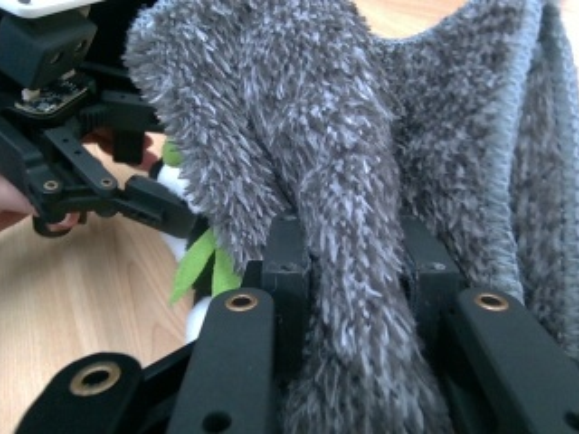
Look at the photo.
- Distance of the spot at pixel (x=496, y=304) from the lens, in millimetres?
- 69 millimetres
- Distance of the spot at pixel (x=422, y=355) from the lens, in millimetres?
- 70 millimetres
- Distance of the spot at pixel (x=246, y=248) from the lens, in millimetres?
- 103 millimetres
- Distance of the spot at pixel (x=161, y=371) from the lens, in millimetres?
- 64 millimetres
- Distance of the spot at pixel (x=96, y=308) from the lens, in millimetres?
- 267 millimetres
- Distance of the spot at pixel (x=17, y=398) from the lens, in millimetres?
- 242 millimetres
